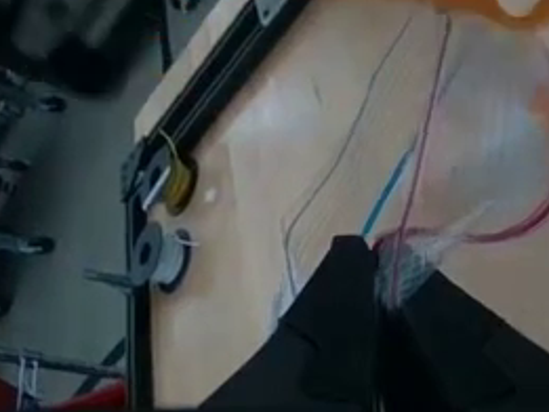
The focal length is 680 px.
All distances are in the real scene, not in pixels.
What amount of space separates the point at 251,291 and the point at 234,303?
0.082ft

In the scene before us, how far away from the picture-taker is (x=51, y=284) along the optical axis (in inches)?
129.34

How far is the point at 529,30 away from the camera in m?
0.409

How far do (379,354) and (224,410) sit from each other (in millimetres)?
43

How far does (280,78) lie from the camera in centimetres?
65.2

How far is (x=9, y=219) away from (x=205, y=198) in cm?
374.1

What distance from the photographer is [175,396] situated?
0.637 m

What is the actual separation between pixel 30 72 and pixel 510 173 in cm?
29.3

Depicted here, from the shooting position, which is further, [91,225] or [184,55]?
[91,225]

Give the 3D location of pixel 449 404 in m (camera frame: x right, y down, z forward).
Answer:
(0.017, 0.019, 0.066)

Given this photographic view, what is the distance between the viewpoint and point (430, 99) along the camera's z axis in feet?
1.531

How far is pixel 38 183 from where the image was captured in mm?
3967

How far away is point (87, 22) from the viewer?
178 mm

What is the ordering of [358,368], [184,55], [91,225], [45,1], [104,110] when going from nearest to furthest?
[358,368] → [45,1] → [184,55] → [91,225] → [104,110]

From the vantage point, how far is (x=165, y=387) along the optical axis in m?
0.658

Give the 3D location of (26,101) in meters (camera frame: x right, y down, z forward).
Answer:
(-1.453, -0.617, 4.056)

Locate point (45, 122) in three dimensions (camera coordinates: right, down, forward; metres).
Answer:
(-1.382, -0.509, 4.186)

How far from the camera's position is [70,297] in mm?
3035

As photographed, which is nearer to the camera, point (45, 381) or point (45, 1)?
point (45, 1)

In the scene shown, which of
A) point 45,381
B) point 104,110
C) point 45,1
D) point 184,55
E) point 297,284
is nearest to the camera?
point 45,1

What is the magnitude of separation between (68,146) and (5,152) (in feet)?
1.756

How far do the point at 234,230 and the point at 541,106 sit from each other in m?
0.330

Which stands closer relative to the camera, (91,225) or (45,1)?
(45,1)
